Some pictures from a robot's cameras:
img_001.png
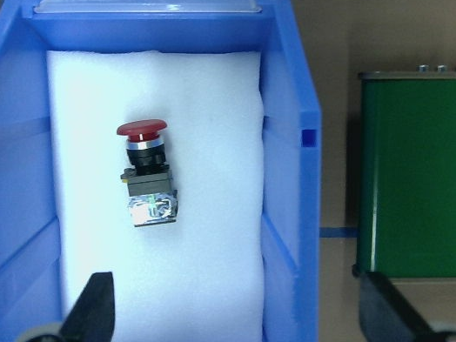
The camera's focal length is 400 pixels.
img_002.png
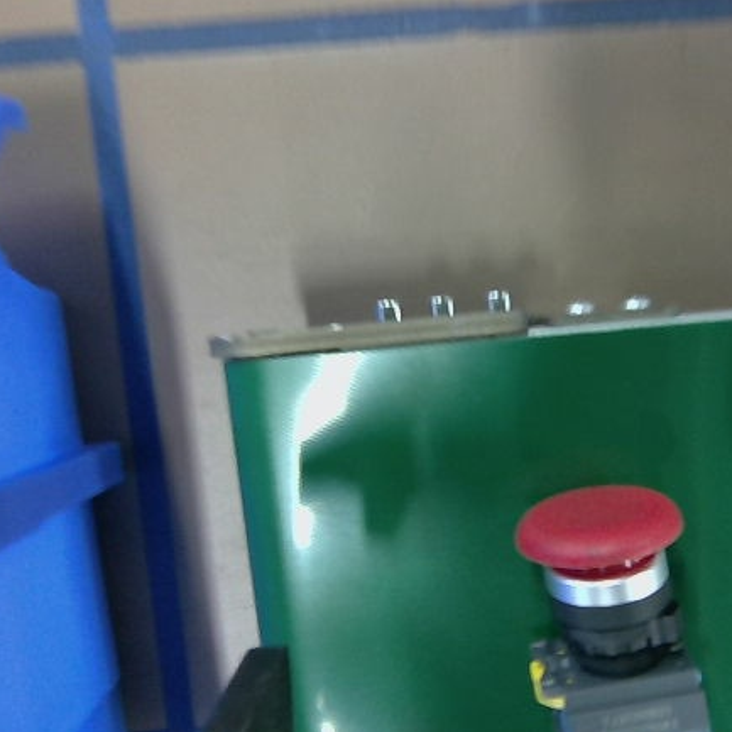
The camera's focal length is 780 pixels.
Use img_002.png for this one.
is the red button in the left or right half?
right
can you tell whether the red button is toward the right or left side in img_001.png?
left
